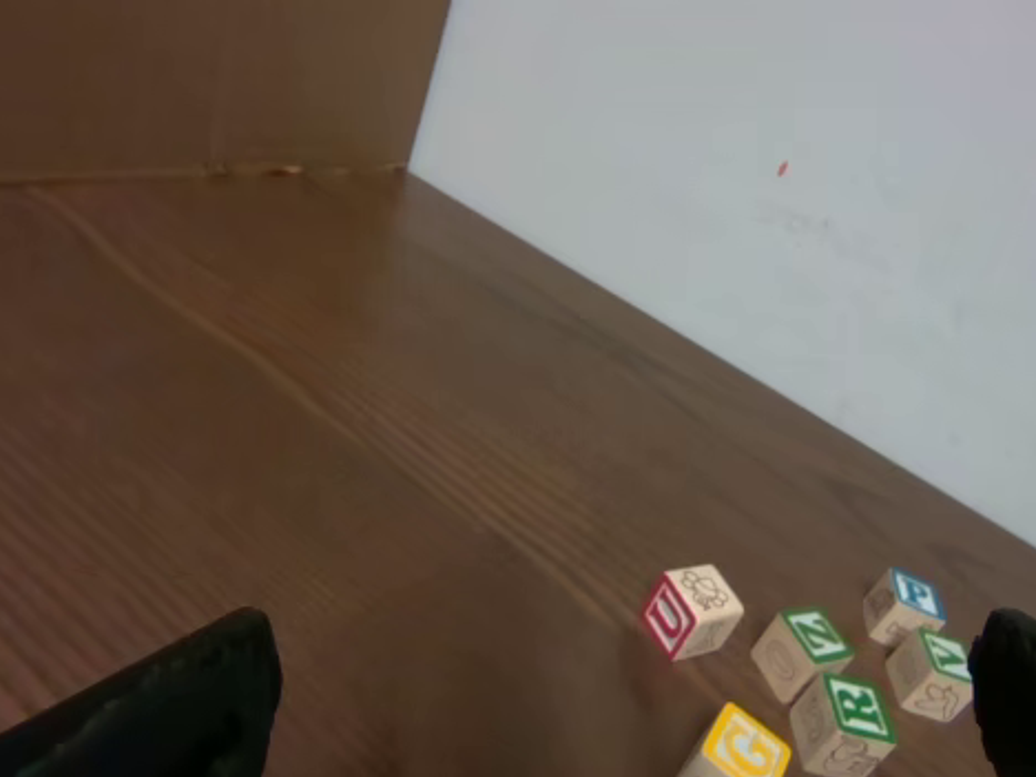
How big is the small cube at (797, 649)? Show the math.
Actual span ≈ 4.0 cm
Edges: (761, 672), (833, 628)
Span in pixels = √((833 − 761)² + (672 − 628)²) = 84 px
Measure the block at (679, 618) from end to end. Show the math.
Actual span ≈ 4.1 cm
Edges: (653, 636), (726, 586)
Span in pixels = √((726 − 653)² + (636 − 586)²) = 88 px
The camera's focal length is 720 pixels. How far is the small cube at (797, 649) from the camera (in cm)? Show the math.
Depth = focal length × actual span ÷ span in pixels = 720 × 4.0 ÷ 84 = 34.3 cm
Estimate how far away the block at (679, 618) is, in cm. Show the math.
Depth = focal length × actual span ÷ span in pixels = 720 × 4.1 ÷ 88 = 33.5 cm
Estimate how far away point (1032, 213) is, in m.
0.515
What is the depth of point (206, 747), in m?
0.081
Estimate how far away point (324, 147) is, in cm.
62.9
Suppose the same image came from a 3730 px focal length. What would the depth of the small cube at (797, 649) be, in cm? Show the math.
Depth = focal length × actual span ÷ span in pixels = 3730 × 4.0 ÷ 84 = 177.6 cm
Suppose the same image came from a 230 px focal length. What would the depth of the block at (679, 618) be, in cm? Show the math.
Depth = focal length × actual span ÷ span in pixels = 230 × 4.1 ÷ 88 = 10.7 cm
